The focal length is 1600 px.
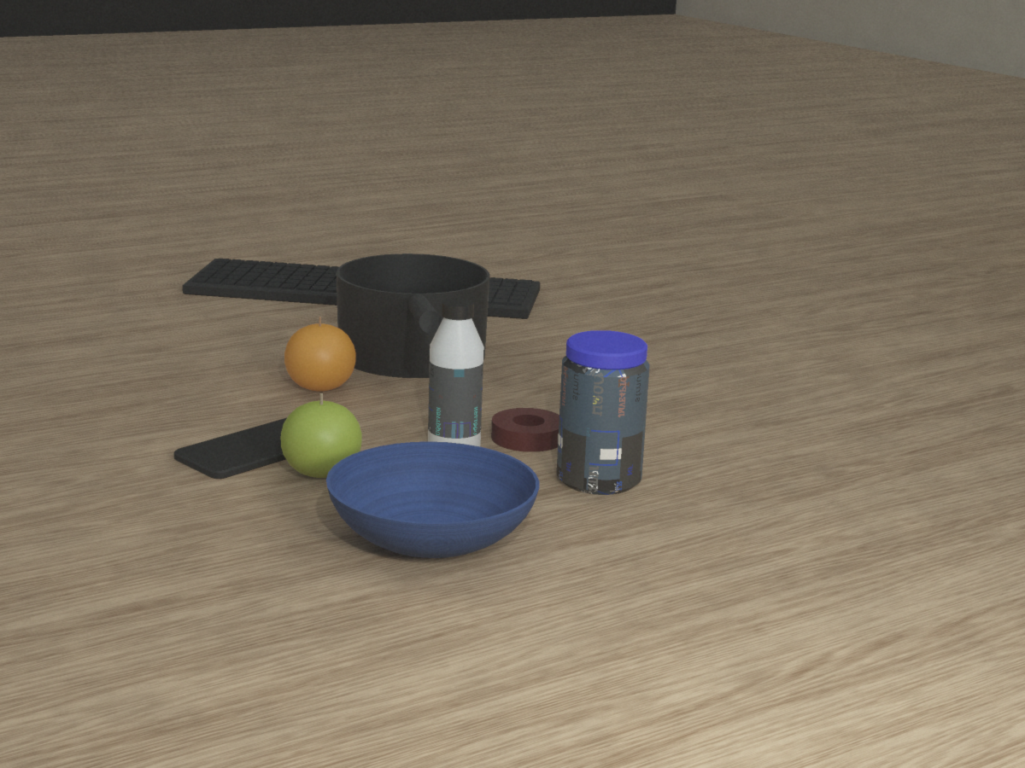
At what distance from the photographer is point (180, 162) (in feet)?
9.035

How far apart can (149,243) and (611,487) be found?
3.379 ft

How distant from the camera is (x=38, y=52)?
154.92 inches

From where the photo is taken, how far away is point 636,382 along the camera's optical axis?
4.636ft

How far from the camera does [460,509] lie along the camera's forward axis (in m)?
1.384

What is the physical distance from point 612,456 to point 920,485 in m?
0.300

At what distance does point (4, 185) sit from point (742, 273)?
118.1 centimetres

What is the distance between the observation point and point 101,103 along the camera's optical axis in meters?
3.279

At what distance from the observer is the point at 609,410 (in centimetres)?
141.1

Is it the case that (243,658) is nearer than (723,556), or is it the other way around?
(243,658)

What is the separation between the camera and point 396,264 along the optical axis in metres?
1.852

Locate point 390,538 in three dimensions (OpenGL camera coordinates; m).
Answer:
(-0.096, -0.122, -1.262)

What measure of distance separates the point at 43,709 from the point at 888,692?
0.580 metres

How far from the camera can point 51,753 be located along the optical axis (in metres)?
1.015

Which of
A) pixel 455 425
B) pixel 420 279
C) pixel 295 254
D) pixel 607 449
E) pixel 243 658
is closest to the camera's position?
pixel 243 658

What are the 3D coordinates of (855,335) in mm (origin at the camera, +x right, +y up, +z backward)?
(415, 58, -1938)

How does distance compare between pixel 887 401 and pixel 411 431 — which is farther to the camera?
pixel 887 401
